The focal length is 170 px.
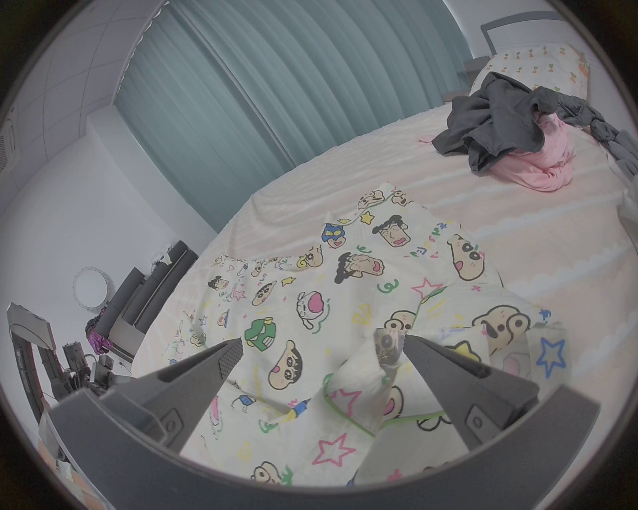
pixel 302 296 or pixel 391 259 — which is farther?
pixel 302 296

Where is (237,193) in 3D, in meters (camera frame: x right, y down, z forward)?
(-0.918, -0.696, 1.781)

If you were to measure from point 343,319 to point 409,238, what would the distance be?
0.119m

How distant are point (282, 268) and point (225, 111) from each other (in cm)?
171.8

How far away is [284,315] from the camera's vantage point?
0.675 ft

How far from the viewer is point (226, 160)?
1.489 m

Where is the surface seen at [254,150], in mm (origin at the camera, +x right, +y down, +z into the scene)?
(-594, -977, 1410)

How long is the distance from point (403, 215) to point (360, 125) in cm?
132.9

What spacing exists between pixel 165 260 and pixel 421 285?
8.035 feet

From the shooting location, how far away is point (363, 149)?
63.1 centimetres

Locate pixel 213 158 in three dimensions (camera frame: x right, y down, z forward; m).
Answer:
(-1.085, -0.998, 1.473)

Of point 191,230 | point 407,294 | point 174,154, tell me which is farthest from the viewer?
point 191,230

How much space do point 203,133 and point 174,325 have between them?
5.881 ft

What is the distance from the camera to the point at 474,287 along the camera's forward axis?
106 mm

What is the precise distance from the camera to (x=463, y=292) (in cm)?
10.9

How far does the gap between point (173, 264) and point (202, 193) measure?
94.6 cm

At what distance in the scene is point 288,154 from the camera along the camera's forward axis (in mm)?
1406

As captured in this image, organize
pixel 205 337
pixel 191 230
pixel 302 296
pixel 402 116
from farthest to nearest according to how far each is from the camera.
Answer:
1. pixel 191 230
2. pixel 402 116
3. pixel 205 337
4. pixel 302 296

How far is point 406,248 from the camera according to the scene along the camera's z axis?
0.589 ft

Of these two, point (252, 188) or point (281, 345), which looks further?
point (252, 188)

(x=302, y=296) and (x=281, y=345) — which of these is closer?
(x=281, y=345)

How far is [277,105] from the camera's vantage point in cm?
110.4

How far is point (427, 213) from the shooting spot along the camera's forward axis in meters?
0.194
